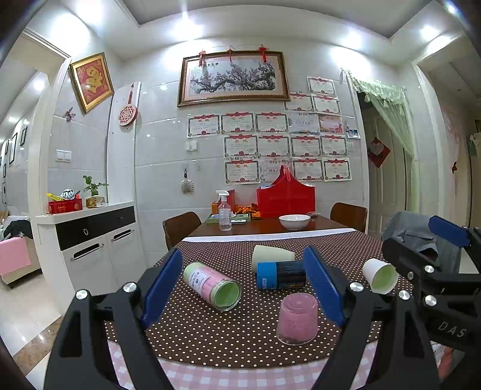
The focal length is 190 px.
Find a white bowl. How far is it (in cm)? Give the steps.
Pixel: (293, 221)
Edges: (280, 222), (308, 222)
Apparent span = 308 - 280 = 28 px
True span ≈ 14.5 cm
Distance from the camera = focal length × true span / apparent span = 190 × 14.5 / 28 = 98.4 cm
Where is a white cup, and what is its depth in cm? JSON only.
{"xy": [381, 275], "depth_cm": 29.8}
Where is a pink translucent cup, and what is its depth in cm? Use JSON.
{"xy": [298, 312], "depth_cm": 21.7}
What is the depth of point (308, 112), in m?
1.424
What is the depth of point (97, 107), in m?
1.191
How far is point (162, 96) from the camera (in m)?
1.415
